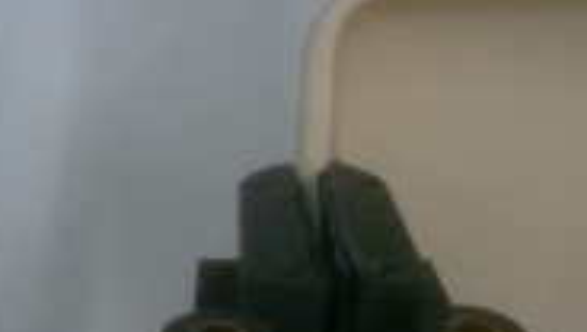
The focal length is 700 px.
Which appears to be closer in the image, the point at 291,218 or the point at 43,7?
the point at 291,218

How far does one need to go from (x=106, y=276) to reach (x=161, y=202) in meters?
0.024

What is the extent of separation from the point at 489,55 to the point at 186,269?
0.088 meters

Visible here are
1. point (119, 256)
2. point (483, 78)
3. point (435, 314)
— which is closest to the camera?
point (435, 314)

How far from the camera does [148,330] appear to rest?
6.44 inches

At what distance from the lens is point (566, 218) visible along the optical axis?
138 mm

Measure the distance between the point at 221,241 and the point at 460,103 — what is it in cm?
7.3

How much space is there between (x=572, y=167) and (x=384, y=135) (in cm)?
3.6

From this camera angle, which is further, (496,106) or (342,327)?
(496,106)

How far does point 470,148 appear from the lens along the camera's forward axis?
0.450 feet

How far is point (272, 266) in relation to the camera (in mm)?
82

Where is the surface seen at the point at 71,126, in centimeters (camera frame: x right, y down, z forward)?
(-5.7, -1.0, 17.5)

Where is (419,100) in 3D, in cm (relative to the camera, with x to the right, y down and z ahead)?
(2.4, -1.3, 13.7)

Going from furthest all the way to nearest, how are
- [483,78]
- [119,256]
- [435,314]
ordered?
[119,256], [483,78], [435,314]

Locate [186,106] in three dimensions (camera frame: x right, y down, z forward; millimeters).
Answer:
(-30, -16, 190)

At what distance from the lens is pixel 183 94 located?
19.1 centimetres

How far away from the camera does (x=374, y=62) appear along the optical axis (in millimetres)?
136

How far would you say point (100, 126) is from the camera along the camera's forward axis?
0.585 ft

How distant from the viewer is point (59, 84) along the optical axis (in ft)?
0.585

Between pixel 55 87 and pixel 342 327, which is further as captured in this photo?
pixel 55 87

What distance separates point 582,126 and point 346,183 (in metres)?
0.058

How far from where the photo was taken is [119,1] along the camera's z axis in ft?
0.636
